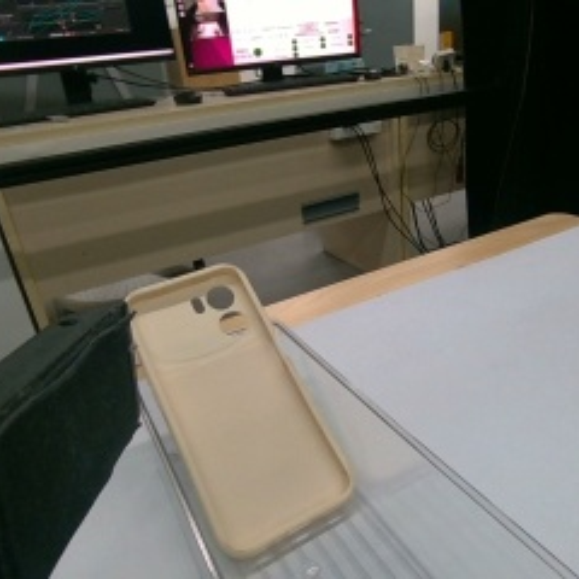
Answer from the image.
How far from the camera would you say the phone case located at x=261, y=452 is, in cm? 29 centimetres
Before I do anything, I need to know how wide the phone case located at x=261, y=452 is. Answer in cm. 8 centimetres
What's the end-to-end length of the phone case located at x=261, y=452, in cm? 17 centimetres
